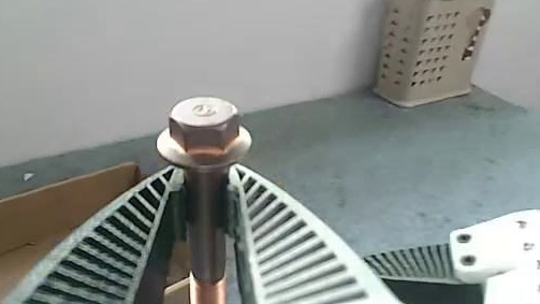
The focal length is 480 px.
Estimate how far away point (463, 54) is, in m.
0.68
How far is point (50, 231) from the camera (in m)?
0.42
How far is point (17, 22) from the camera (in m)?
0.47
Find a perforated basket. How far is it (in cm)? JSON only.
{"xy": [433, 33], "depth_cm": 63.5}
